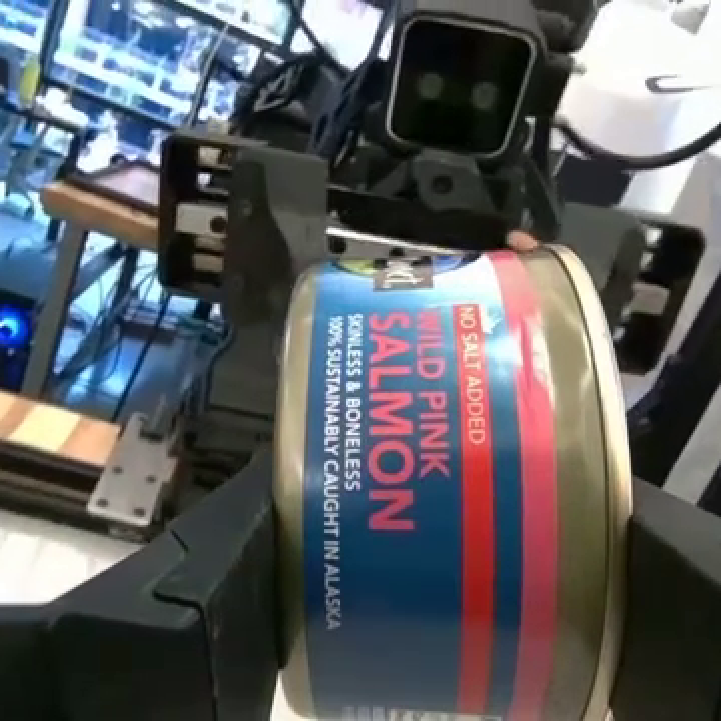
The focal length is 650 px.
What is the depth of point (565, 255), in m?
0.100
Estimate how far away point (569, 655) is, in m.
0.081
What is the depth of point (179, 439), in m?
0.522
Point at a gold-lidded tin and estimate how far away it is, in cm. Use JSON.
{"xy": [457, 483], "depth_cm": 8.1}
